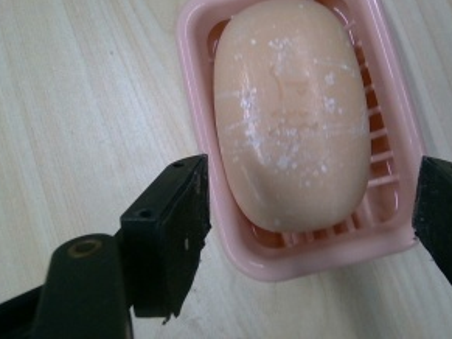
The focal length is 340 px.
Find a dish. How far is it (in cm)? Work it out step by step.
Location: (393, 206)
Endpoints: (198, 143), (407, 94)
Size in pixels = sqrt((407 - 198)^2 + (143 - 94)^2) = 215 px
Actual size ≈ 8.5 cm
Depth = focal length * actual size / size in pixels = 340 * 8.5 / 215 = 13.4 cm
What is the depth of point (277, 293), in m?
0.16
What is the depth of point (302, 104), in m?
0.12
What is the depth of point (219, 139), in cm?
13.1
